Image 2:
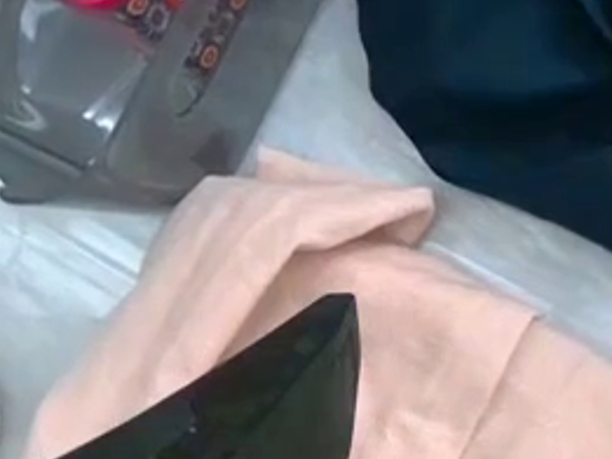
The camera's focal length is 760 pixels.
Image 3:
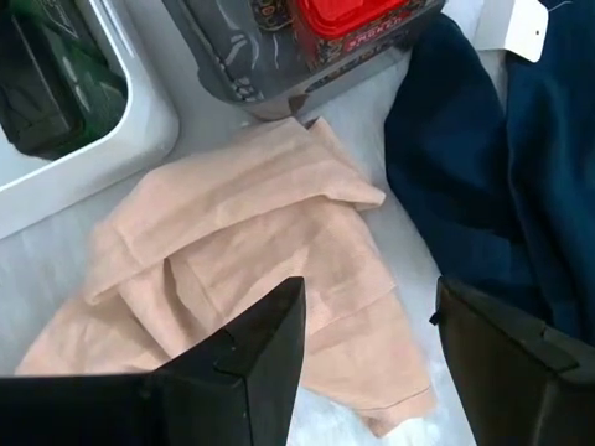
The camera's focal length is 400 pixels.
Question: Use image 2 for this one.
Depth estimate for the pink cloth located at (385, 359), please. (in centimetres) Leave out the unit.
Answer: 22.7

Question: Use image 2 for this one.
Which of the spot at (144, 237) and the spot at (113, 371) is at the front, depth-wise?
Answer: spot at (113, 371)

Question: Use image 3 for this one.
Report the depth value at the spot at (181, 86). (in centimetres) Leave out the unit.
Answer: 27.0

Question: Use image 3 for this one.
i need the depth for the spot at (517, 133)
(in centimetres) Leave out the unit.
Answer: 23.6

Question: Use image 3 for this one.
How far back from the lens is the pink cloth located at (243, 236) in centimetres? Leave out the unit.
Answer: 23.3

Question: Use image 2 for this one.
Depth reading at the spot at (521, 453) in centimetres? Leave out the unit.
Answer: 20.8

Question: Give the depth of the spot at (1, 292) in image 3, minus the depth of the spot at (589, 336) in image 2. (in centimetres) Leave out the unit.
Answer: 3.9

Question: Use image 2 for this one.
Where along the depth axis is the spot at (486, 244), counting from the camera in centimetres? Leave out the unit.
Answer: 25.6

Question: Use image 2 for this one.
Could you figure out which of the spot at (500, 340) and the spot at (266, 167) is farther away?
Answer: spot at (266, 167)

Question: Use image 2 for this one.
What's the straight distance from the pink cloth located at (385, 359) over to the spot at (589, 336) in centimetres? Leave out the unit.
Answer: 7.1

